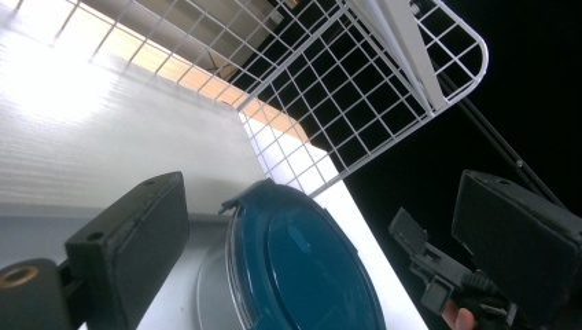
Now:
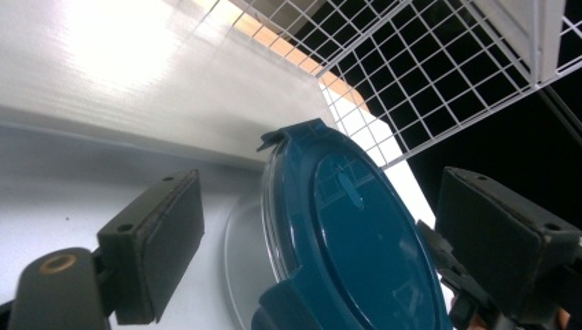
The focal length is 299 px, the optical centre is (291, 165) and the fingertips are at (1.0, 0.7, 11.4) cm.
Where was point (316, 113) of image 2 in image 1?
[244, 151]
